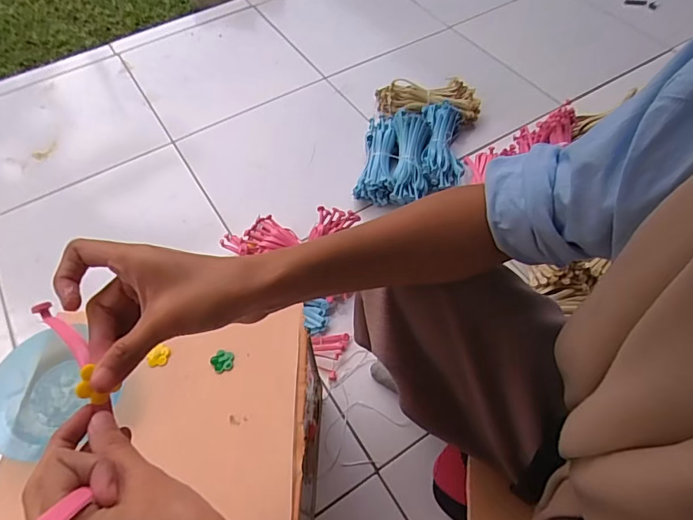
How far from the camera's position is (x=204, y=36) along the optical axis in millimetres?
1178

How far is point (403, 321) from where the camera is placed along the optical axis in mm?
391

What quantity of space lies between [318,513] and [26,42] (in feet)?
5.915

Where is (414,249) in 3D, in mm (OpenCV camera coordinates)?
(47, -7, 318)

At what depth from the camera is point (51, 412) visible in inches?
17.43

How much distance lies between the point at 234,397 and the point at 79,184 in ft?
2.252

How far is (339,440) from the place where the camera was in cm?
65.9

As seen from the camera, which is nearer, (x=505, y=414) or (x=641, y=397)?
(x=641, y=397)

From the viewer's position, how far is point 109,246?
27.0cm

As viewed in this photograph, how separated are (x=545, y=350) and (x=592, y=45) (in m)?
1.121

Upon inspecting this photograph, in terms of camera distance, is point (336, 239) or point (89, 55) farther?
point (89, 55)

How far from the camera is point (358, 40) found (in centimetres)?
142.3

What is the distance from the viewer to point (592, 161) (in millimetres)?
273

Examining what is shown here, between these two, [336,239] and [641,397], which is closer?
[641,397]

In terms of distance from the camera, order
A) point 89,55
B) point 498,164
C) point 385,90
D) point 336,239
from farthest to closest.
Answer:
point 89,55, point 385,90, point 498,164, point 336,239

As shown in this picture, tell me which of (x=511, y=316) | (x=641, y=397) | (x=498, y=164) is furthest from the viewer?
(x=511, y=316)

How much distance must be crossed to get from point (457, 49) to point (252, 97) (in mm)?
549

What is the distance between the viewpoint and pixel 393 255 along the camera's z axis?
1.023 feet

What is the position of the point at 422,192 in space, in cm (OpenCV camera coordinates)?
(14.0, -12.5, 84.0)

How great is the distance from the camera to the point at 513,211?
32.0 cm

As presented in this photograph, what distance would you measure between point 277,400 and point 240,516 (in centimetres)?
10.4

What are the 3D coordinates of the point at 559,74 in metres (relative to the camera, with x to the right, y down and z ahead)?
(0.580, -0.506, 1.236)

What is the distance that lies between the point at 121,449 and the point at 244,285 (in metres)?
0.106
